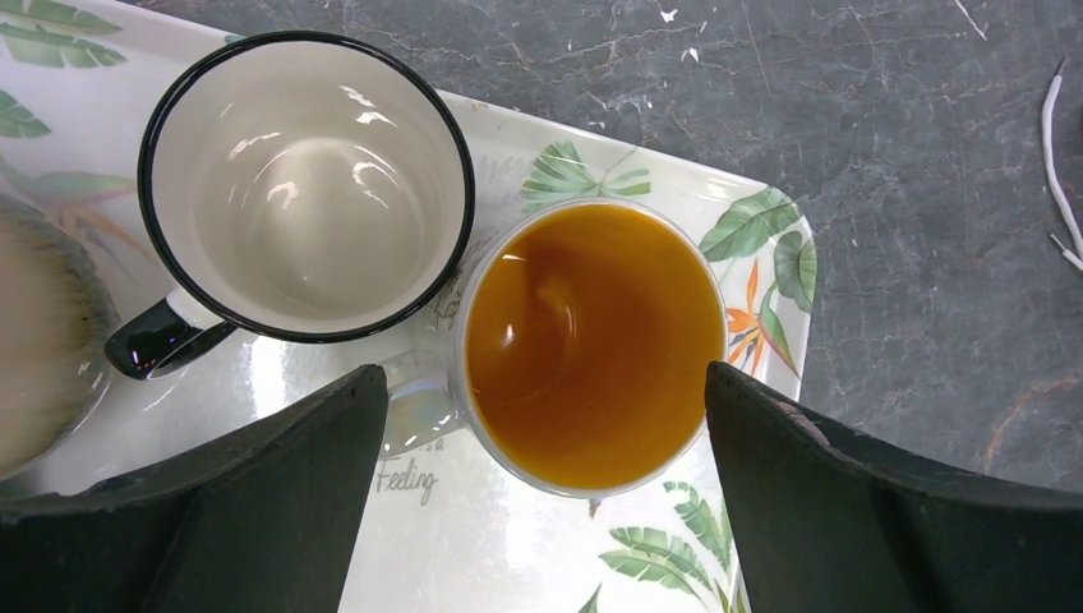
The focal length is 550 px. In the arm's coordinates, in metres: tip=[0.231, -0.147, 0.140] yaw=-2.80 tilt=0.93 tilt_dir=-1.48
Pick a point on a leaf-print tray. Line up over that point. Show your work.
Leaf-print tray: pixel (475, 543)
Where the gripper would land: (466, 348)
Gap right in the image ≈ 0.006 m
Gap up in the image ≈ -0.098 m
Image right, in the arm's axes = (cos(yaw), sin(yaw)) = (cos(-2.80), sin(-2.80)) = (-0.942, -0.335)
Image up, in the arm's axes = (-sin(yaw), cos(yaw)) = (0.335, -0.942)
Move = gap right × image right + gap up × image up = 0.006 × (-0.942, -0.335) + (-0.098) × (0.335, -0.942) = (-0.038, 0.090) m
New position = tip + move = (0.231, -0.147) + (-0.038, 0.090) = (0.193, -0.057) m
Distance to move = √((-0.038)² + 0.090²) = 0.098 m
Lined up to begin with (within 0.02 m)? 0.098 ≥ 0.02, so no
